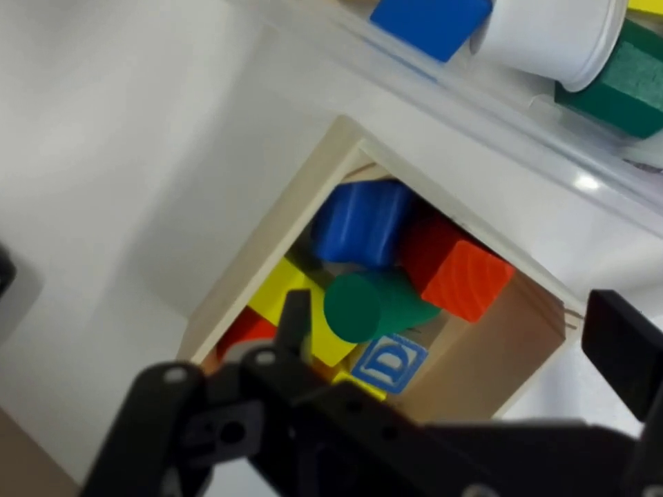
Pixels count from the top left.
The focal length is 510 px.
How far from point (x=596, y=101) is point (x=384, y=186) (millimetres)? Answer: 107 millimetres
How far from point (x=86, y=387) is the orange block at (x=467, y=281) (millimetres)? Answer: 205 millimetres
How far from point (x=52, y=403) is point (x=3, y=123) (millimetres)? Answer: 143 millimetres
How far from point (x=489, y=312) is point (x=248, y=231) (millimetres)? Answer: 128 millimetres
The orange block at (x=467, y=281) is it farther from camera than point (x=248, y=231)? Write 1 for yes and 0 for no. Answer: 0
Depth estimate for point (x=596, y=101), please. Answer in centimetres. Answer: 21.8 centimetres
